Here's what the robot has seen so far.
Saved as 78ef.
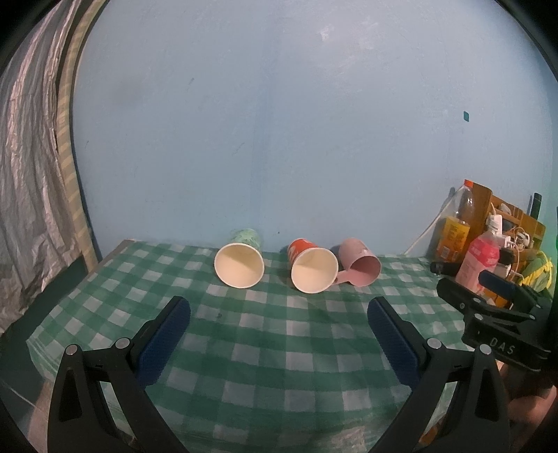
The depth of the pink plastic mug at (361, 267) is 44 centimeters.
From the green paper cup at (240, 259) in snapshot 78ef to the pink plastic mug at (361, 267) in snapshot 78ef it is 26 centimeters.
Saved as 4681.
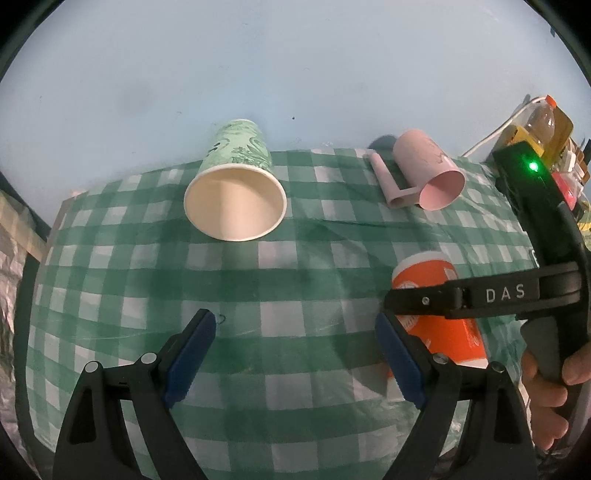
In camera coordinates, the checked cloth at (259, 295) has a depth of 19 centimeters.
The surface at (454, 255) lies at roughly 23 centimeters from the camera.
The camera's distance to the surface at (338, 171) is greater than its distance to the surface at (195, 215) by 10 centimeters.
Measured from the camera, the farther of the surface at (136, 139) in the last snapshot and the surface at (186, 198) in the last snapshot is the surface at (136, 139) in the last snapshot.
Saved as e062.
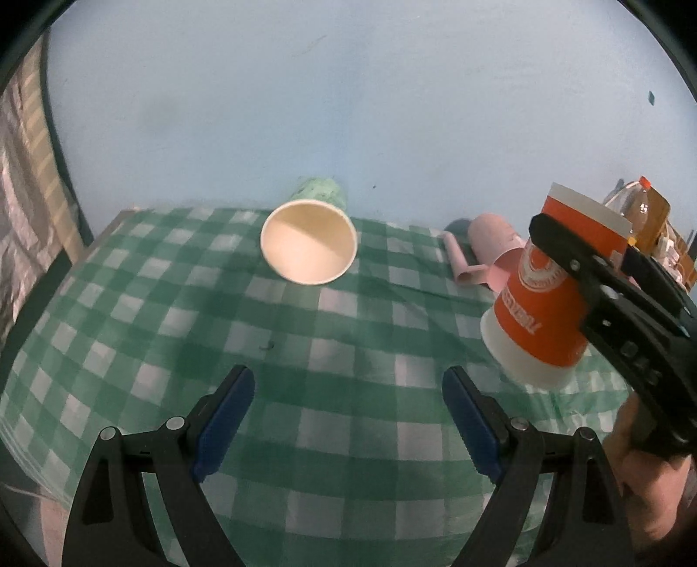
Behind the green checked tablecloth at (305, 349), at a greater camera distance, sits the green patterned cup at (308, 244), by 6 centimeters.
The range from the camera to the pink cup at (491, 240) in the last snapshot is 29 centimeters.
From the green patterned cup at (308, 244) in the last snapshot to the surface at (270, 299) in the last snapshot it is 7 centimeters.
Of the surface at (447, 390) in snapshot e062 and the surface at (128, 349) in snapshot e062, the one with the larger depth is the surface at (128, 349) in snapshot e062.
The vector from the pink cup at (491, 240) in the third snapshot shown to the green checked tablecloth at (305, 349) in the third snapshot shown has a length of 25 centimeters.
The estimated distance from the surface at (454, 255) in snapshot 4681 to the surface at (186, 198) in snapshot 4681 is 30 centimeters.
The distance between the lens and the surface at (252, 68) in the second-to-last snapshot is 19 centimeters.
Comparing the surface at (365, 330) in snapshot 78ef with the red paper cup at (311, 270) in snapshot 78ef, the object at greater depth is the red paper cup at (311, 270) in snapshot 78ef.
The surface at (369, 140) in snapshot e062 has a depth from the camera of 30 centimeters.
